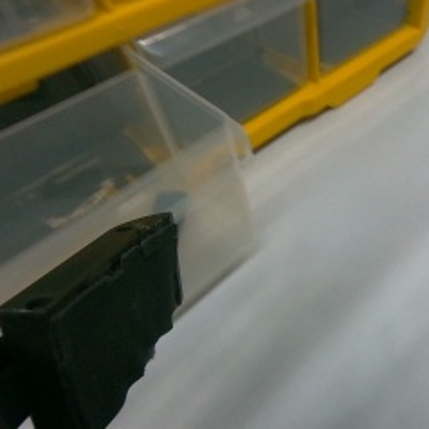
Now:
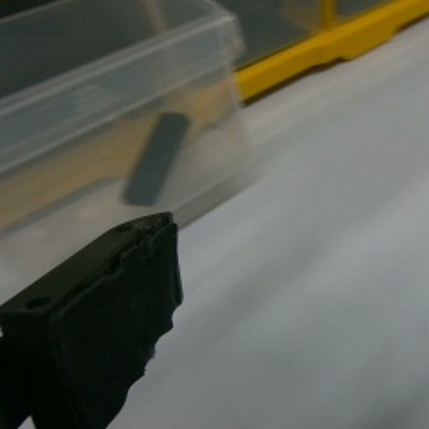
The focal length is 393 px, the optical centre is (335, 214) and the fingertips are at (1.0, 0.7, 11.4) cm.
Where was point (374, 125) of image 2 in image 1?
[368, 179]
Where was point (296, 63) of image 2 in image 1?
[285, 119]
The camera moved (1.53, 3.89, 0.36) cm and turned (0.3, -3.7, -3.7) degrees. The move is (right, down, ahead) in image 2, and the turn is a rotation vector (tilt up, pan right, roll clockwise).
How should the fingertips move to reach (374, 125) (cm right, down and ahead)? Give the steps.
In image 1: (368, 179)
Lens distortion: small
Corrected for the turn = (368, 179) rotated by (-0.3, 3.7, 3.7) degrees = (396, 184)
Disparity in y = 184 - 125 = 59 px
Pixels from centre = 184 - 214 = -30 px
Depth = (focal length · move down - pixels from centre · move ahead) / disparity = (393 · 3.89 - (-30) · 0.36) / 59 = (1528.77 - (-10.8)) / 59 = 1539.57 / 59 = 26.1 cm
Right of the camera = (x - centre x) · depth / focal length = (374 - 335) · 26.1 / 393 = 2.6 cm
Down from the camera = (y - centre y) · depth / focal length = (125 - 214) · 26.1 / 393 = -5.9 cm
Offset = (right, down, depth) - fingertips = (2.6, -5.9, 26.1) - (1.0, 0.7, 11.4) = (1.6, -6.6, 14.7) cm
Is that point where the fingertips would close? no
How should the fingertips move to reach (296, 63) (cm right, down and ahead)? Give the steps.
In image 1: (285, 119)
Lens distortion: small
Corrected for the turn = (285, 119) rotated by (-0.3, 3.7, 3.7) degrees = (317, 120)
Disparity in y = 120 - 63 = 57 px
Pixels from centre = 120 - 214 = -94 px
Depth = (focal length · move down - pixels from centre · move ahead) / disparity = (393 · 3.89 - (-94) · 0.36) / 57 = (1528.77 - (-33.84)) / 57 = 1562.61 / 57 = 27.4 cm
Right of the camera = (x - centre x) · depth / focal length = (296 - 335) · 27.4 / 393 = -2.7 cm
Down from the camera = (y - centre y) · depth / focal length = (63 - 214) · 27.4 / 393 = -10.5 cm
Offset = (right, down, depth) - fingertips = (-2.7, -10.5, 27.4) - (1.0, 0.7, 11.4) = (-3.7, -11.2, 16.0) cm
Is that point where the fingertips would close? no
